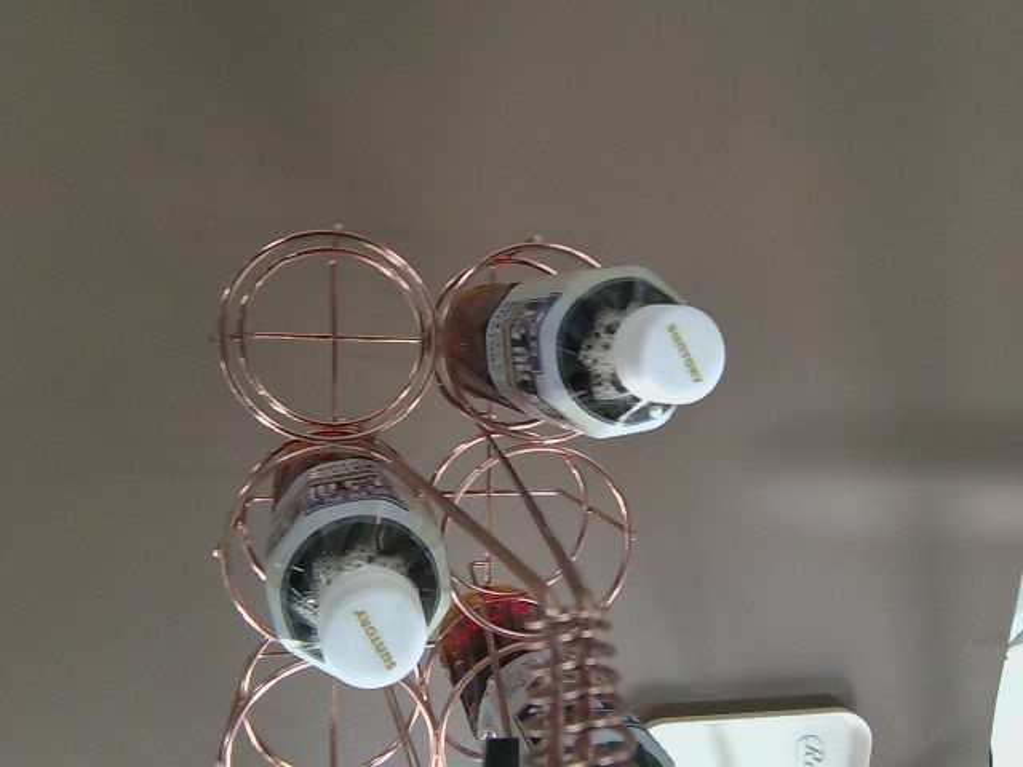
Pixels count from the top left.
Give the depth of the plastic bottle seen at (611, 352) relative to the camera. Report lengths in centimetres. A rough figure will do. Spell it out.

twenty-four centimetres

